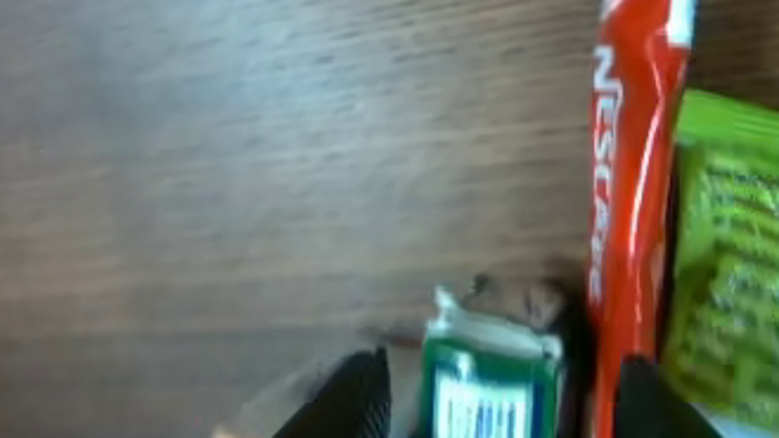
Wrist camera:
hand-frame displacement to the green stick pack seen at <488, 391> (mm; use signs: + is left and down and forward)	(2, 24, 24)
